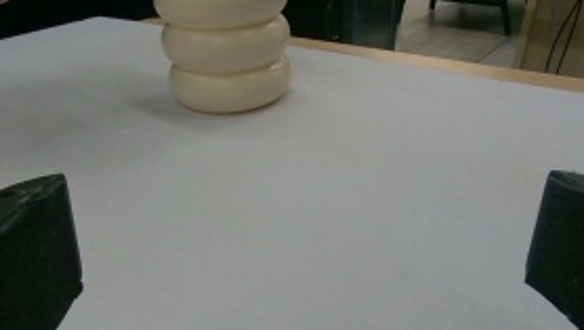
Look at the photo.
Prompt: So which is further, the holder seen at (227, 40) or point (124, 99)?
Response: Point (124, 99) sits farther back.

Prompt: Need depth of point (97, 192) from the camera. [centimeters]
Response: Somewhere near 27.1 centimeters.

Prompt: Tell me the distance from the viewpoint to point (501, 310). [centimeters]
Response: It's 18.3 centimeters away.

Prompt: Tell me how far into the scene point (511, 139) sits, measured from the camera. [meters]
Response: Depth: 0.312 meters.

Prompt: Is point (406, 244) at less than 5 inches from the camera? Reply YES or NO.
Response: NO

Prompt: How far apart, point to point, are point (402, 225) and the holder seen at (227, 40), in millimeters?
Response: About 190 millimeters, straight-line.

